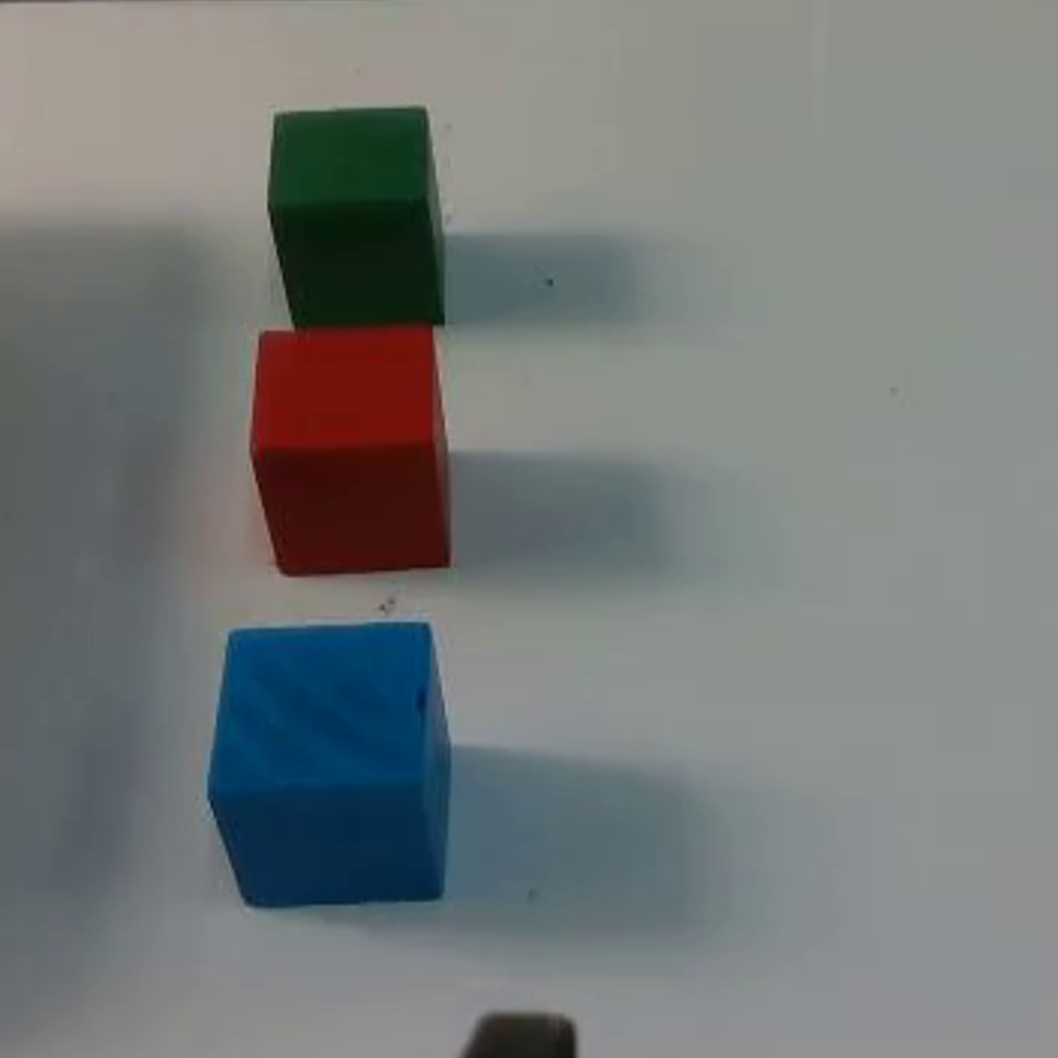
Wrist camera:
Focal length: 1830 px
<question>Turn the image upside down: which of the blue cube at (x=332, y=731) or the red cube at (x=344, y=440) would now appear higher?</question>
<answer>The blue cube</answer>
<question>Starting from the middle of the photo, should the arm slide left or right to touch the blue cube at (x=332, y=731)?</question>
<answer>Left</answer>
<question>If a marble started at the red cube at (x=344, y=440) and rolled straight toward the right edge of the photo, would it cross the photo's centre line?</question>
<answer>Yes</answer>
